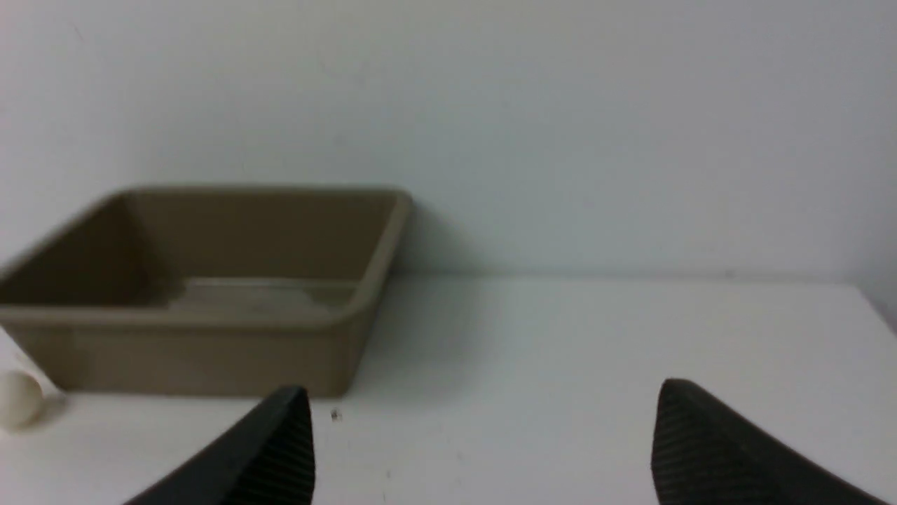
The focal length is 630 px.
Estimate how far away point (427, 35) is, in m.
0.549
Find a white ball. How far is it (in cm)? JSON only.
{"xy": [19, 388], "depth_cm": 47.3}
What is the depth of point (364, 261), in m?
0.633
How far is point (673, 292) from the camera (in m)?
0.615
